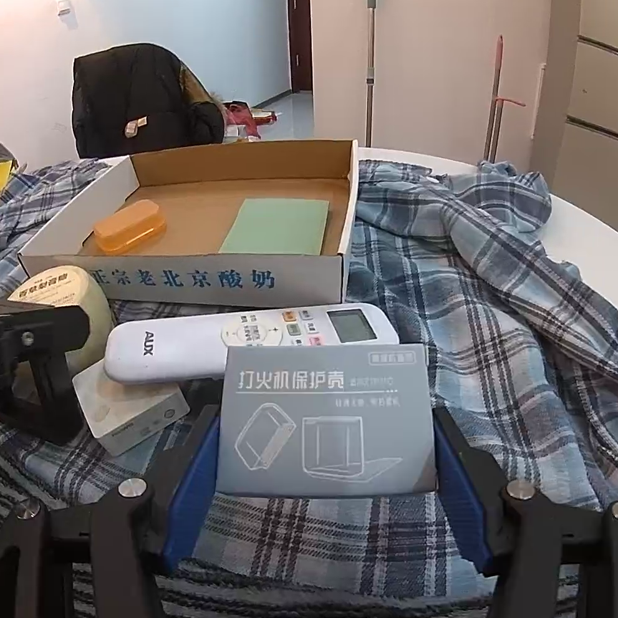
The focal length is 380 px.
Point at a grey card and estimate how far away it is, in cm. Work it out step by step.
Location: (314, 420)
Edge pixels: (220, 423), (431, 419)
Span in the image = sqrt((431 - 220)^2 + (423 - 419)^2) = 211 px
True span: about 6.2 cm
Depth = focal length * true span / span in the image = 380 * 6.2 / 211 = 11.2 cm
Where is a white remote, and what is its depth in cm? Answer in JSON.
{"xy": [172, 349], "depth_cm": 16.5}
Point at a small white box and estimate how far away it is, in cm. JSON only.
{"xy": [123, 416], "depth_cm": 15.2}
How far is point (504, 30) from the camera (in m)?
1.01
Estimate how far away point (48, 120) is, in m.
1.39
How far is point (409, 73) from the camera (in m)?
1.26
